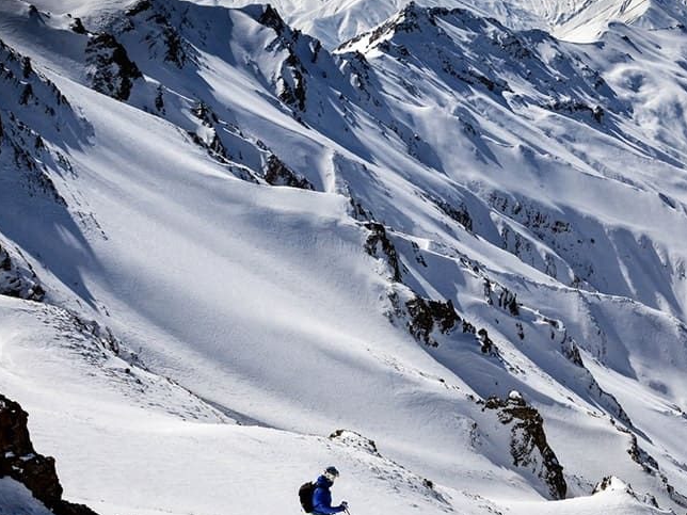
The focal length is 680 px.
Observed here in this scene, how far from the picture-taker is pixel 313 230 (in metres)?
62.4

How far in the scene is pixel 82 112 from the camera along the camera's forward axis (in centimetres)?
6252

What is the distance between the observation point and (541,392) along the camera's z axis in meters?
59.0

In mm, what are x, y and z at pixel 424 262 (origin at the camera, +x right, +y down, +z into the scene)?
(9621, 639, 79111)

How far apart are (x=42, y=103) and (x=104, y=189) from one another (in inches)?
458

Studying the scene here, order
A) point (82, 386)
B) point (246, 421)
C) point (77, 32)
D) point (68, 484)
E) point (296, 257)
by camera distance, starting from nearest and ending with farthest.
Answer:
point (68, 484) < point (82, 386) < point (246, 421) < point (296, 257) < point (77, 32)

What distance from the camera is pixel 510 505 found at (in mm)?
33663

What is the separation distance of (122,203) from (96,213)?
11.6 feet

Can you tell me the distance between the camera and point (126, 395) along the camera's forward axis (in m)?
29.9

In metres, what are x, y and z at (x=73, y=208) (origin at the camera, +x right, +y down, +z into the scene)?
(-18.06, -3.37, 49.62)

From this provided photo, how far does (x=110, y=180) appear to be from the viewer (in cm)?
5564

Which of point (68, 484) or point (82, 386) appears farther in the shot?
point (82, 386)

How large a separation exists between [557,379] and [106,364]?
52536mm

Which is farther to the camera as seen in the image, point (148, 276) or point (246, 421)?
point (148, 276)

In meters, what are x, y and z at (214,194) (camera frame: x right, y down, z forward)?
(-10.69, -5.41, 60.53)

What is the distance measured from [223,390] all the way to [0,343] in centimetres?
1312

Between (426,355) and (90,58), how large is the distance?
5301 cm

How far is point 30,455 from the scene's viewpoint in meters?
15.6

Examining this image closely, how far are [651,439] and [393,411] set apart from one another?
45.3m

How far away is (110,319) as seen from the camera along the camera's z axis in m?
41.6

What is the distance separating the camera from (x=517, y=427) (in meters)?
46.2

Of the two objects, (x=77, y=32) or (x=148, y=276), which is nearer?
(x=148, y=276)

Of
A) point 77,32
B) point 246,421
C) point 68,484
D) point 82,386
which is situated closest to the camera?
point 68,484
